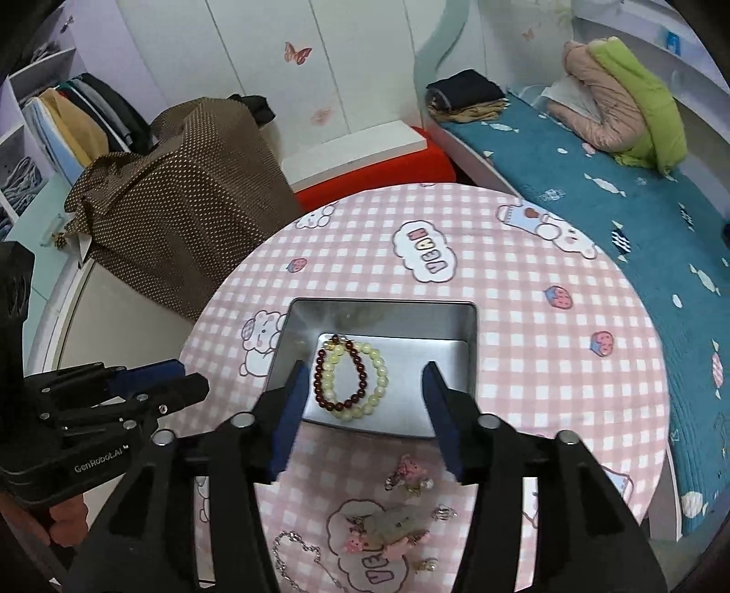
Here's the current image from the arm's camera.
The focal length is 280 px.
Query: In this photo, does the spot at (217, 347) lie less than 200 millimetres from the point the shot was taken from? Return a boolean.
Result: false
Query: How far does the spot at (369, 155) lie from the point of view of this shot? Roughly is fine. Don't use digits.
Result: one thousand forty-five millimetres
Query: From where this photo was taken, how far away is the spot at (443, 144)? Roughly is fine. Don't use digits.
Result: one thousand one hundred ten millimetres
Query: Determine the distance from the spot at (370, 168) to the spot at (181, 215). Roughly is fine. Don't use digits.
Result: seven hundred fifty-nine millimetres
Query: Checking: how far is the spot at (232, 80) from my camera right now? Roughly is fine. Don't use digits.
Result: eight hundred forty-eight millimetres
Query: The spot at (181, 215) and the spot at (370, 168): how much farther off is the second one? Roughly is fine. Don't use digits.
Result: five hundred eight millimetres
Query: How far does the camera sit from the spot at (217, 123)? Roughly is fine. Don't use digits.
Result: six hundred one millimetres
